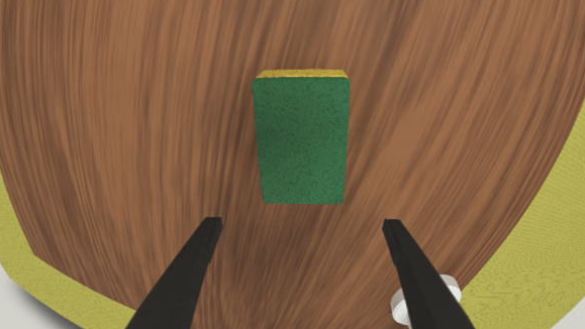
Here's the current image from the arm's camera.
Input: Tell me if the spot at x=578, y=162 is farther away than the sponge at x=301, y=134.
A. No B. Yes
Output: B.
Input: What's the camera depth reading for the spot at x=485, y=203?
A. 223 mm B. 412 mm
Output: A.
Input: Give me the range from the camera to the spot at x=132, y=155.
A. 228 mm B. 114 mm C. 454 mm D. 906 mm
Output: A.
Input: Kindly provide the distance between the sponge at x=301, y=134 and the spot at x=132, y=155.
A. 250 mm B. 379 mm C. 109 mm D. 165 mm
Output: D.
